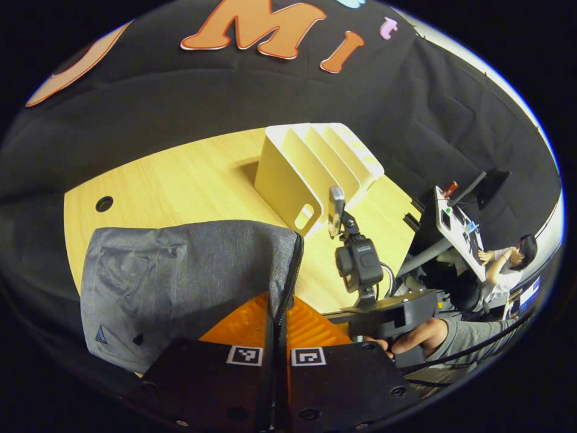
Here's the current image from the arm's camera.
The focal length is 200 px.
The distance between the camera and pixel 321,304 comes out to 39.2 cm.
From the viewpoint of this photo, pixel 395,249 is 58.8 cm away.
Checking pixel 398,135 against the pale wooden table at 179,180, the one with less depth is the pale wooden table at 179,180.
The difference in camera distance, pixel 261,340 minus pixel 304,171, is -39.4 cm.
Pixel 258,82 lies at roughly 49.2 cm from the camera.
